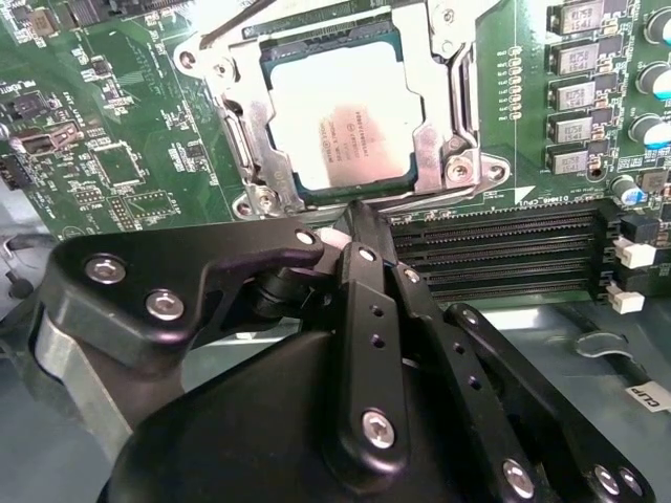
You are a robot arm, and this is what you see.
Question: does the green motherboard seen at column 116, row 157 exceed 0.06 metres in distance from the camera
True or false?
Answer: True.

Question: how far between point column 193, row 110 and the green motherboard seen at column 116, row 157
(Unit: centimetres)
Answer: 4.0 centimetres.

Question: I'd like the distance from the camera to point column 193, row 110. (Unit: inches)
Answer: 5.8 inches.

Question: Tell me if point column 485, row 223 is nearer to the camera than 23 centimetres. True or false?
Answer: True.

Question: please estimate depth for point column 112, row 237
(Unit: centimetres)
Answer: 7.8 centimetres.

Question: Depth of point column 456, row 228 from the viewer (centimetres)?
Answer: 15.5 centimetres.

